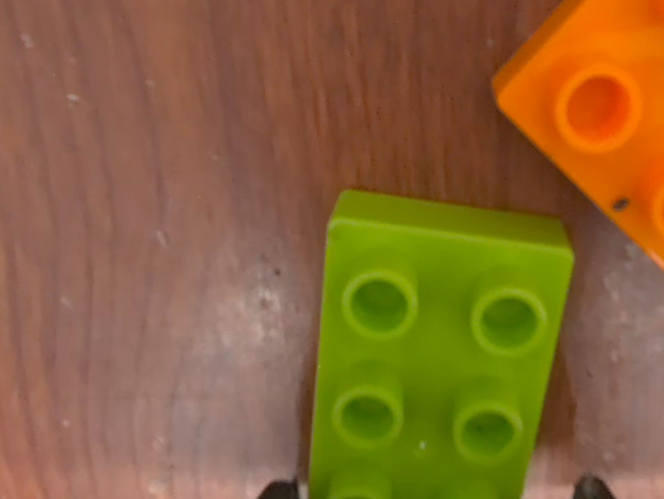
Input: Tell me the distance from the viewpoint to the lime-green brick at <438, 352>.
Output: 0.084m.
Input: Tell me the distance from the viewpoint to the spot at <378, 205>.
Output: 0.083m.
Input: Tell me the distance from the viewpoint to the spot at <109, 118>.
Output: 0.089m.
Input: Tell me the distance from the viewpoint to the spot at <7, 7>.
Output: 0.085m.
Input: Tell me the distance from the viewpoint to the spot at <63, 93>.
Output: 0.088m.
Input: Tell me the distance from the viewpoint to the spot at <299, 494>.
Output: 0.111m.
